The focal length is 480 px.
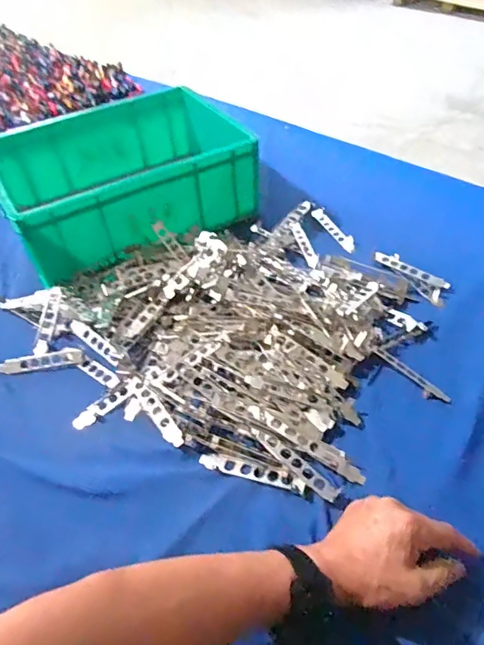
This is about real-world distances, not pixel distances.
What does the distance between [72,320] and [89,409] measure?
160mm

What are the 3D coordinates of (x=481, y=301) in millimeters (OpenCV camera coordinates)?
(342, -30, 682)

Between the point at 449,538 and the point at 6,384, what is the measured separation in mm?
556

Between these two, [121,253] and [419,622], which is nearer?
[419,622]

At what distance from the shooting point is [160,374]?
0.614m

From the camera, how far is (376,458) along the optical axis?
20.72 inches

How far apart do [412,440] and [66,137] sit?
816mm

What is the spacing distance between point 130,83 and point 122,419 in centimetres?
117.6

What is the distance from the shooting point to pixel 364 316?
25.19 inches

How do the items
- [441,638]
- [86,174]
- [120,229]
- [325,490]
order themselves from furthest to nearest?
[86,174], [120,229], [325,490], [441,638]

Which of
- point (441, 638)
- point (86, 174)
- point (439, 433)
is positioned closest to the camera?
point (441, 638)

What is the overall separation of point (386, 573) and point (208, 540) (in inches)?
7.11

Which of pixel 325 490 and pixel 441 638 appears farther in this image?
pixel 325 490

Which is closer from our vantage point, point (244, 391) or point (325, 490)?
point (325, 490)

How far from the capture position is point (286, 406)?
559mm

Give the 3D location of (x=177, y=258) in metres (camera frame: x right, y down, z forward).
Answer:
(-0.100, -0.099, 0.737)

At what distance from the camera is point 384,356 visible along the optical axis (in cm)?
60.7

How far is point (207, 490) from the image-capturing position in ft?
1.684

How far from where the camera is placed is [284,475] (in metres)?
0.507

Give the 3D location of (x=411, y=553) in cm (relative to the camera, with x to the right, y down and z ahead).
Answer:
(14.1, 19.1, 39.5)

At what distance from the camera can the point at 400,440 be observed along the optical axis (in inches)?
21.26

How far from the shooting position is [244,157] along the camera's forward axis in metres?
0.792
